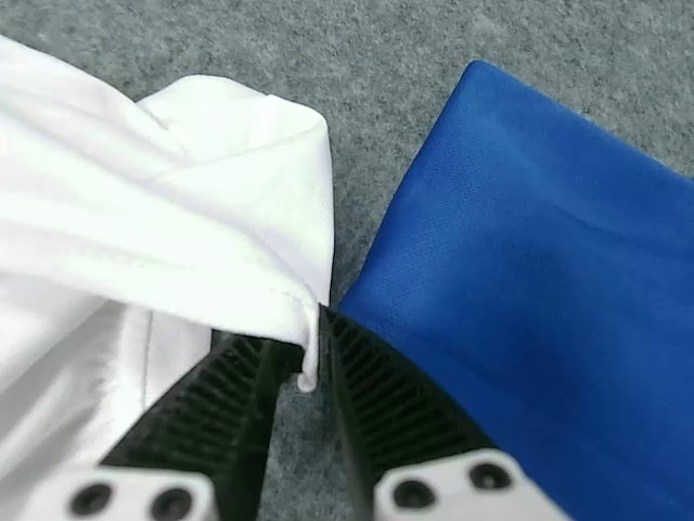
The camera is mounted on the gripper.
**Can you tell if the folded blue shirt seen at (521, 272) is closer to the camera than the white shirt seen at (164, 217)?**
no

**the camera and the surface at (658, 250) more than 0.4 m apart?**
no

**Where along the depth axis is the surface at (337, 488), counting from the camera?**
Close to 15.7 cm.

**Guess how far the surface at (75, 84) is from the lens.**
Approximately 14.9 cm.

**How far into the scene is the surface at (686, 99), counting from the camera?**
23.3 cm or so.

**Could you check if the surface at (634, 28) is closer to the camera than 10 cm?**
no

